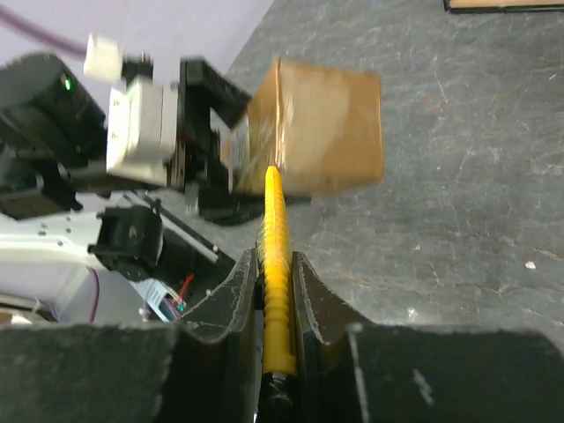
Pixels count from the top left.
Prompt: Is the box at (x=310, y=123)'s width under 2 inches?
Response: No

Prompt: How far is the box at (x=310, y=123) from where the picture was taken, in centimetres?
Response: Around 20.4 centimetres.

